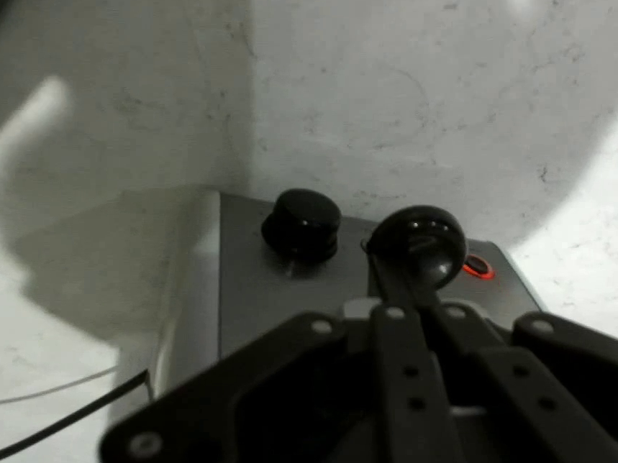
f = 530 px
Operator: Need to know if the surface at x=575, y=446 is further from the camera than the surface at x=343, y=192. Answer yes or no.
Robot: no
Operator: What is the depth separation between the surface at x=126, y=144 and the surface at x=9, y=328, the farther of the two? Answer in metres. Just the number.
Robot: 0.070
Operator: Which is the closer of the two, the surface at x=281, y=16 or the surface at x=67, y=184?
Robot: surface at x=281, y=16
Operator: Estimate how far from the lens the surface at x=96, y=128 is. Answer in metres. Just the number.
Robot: 0.209
